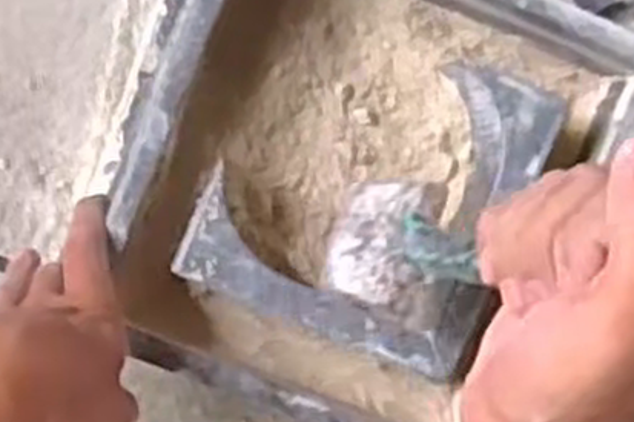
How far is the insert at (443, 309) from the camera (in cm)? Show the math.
Edges: (466, 62), (347, 350)
Real size ≈ 15.2 cm
Size in pixels = √((466 - 347)² + (350 - 62)²) = 312 px
Focal length ≈ 1170 px
Distance = focal length · real size / size in pixels = 1170 · 15.2 / 312 = 57.0 cm
